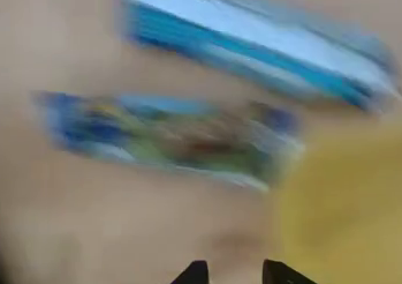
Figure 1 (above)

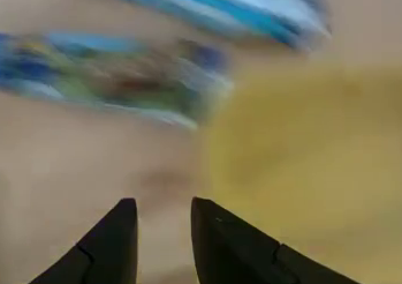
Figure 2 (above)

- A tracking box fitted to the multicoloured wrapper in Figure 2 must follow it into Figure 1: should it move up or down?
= down
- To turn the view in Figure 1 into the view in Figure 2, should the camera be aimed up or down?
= down
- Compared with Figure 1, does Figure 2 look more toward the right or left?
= right
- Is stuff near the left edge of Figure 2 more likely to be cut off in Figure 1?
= no
